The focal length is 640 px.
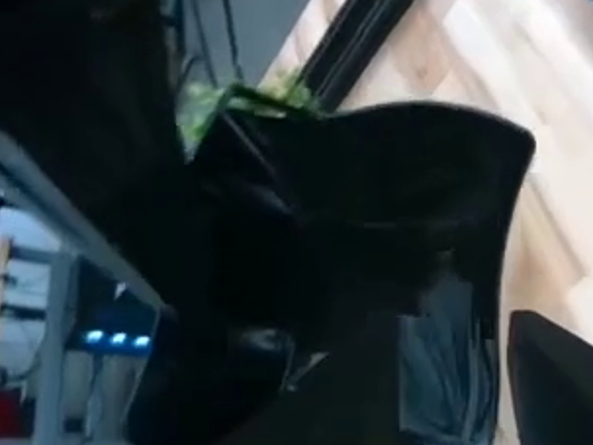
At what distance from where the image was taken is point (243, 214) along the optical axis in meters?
0.17

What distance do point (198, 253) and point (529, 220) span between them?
0.28 m

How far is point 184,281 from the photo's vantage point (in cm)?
16.9

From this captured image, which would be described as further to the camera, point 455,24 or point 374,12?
point 374,12

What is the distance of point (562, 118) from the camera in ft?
1.24

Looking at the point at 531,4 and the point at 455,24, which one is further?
the point at 455,24

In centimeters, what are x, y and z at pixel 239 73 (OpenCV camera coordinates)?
(-28.1, -78.1, 343.6)

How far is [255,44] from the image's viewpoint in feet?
11.10

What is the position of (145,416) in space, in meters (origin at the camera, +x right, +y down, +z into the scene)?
(-0.037, 0.049, 0.168)

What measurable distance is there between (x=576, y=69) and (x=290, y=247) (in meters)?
0.29

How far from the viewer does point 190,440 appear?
0.550 ft

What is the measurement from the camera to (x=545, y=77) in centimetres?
39.9

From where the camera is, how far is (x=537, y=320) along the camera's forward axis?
0.317 ft

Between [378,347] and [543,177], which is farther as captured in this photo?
[543,177]

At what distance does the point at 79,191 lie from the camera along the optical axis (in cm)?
15.3

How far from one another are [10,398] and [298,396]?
3804 mm

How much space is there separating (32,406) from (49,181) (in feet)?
12.17

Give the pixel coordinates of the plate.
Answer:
(435, 444)
